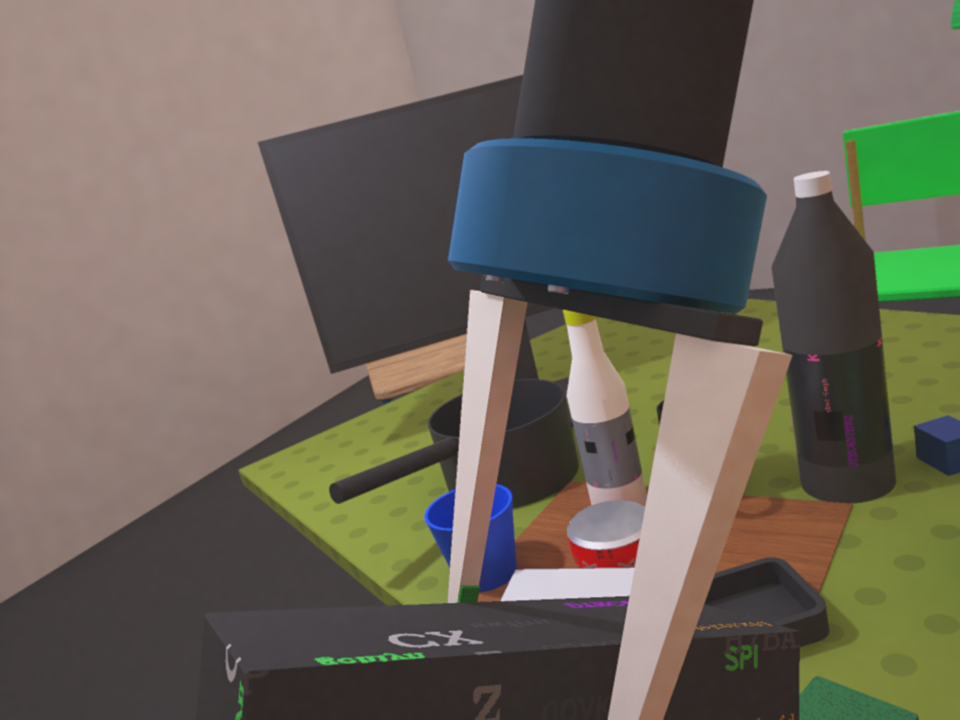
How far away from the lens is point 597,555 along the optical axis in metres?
0.756

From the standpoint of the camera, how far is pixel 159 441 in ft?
10.753

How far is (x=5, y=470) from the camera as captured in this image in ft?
9.172

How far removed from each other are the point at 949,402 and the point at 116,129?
311.3 centimetres

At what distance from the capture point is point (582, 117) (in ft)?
0.615

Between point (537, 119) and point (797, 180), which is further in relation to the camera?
point (797, 180)

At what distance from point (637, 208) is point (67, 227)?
3250 mm

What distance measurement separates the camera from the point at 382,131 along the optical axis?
1.039 m

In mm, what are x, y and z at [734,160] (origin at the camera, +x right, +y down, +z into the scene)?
(1215, -952, 3876)

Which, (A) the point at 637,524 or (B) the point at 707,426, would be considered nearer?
(B) the point at 707,426

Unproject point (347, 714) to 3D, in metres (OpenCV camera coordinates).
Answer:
(-0.030, 0.079, 0.182)

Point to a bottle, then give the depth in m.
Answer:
(833, 350), 0.734 m

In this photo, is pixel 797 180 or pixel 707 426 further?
pixel 797 180

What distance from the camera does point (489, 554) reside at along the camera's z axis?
30.25 inches

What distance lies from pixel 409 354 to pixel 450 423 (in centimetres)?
172.6

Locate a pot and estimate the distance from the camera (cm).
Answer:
(524,455), 91.2 cm

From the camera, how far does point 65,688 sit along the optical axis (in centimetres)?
218.4

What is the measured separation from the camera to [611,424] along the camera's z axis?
81.4cm

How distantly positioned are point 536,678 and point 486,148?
0.131m
